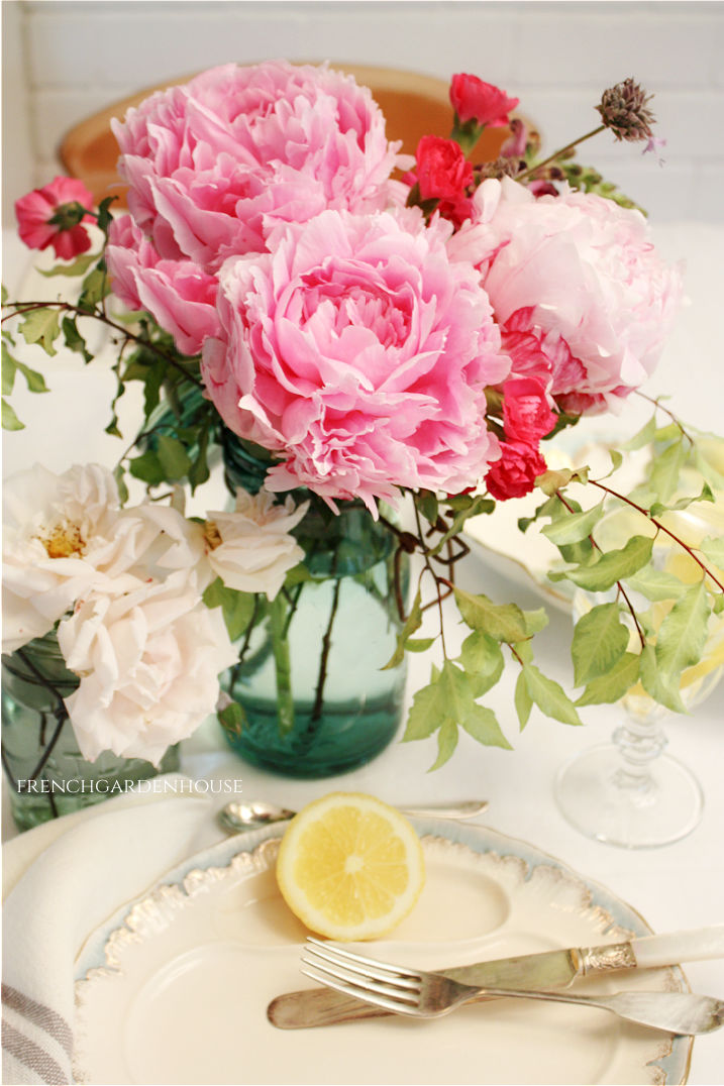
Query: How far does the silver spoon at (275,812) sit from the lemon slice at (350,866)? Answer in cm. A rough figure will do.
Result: About 6 cm, straight-line.
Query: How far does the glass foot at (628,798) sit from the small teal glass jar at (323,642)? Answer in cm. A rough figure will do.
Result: About 17 cm, straight-line.
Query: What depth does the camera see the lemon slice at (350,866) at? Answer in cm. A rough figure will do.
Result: Somewhere near 72 cm.
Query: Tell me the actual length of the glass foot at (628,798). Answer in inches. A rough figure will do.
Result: I make the glass foot at (628,798) about 3 in.
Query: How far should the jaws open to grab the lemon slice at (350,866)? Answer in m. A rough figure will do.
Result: Around 0.06 m across.
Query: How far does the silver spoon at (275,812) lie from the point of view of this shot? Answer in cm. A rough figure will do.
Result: I'd say 77 cm.
